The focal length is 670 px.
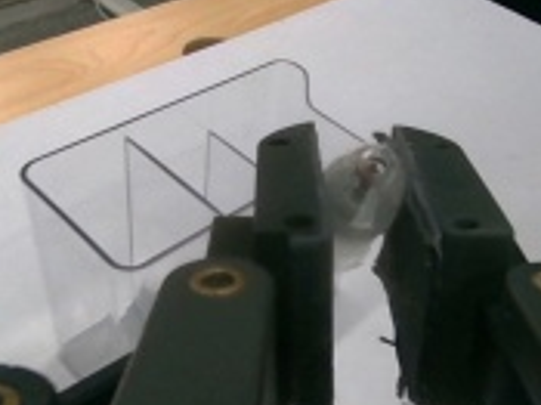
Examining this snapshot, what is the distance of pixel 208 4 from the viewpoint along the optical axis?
587mm

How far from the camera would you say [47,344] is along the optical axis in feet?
0.961

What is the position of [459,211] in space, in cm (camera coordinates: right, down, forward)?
(2.6, 0.1, 9.1)

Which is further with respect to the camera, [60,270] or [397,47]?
[397,47]

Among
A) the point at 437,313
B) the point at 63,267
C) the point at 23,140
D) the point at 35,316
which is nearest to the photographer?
the point at 437,313

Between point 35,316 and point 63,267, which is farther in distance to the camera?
point 35,316

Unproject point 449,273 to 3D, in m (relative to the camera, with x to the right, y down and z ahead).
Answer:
(0.024, 0.009, 0.087)

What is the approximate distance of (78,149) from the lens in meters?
0.239

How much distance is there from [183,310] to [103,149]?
7.14 inches

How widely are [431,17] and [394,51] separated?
0.257 ft

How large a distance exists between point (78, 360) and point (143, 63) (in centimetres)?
28.8

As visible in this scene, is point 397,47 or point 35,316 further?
point 397,47

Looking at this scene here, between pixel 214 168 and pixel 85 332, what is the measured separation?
0.287ft

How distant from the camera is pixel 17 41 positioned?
1664 millimetres

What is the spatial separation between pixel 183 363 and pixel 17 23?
1.840 metres

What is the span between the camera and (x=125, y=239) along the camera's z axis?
0.279m

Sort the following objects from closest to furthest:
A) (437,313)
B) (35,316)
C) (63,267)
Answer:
(437,313)
(63,267)
(35,316)

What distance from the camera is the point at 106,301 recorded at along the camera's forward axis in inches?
8.45

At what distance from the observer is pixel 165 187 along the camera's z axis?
0.244m

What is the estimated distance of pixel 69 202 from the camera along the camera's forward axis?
0.811 feet

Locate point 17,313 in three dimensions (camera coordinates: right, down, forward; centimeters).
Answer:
(-11.3, 5.0, 30.3)

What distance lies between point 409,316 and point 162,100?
1.189 ft

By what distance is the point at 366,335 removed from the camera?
0.314m
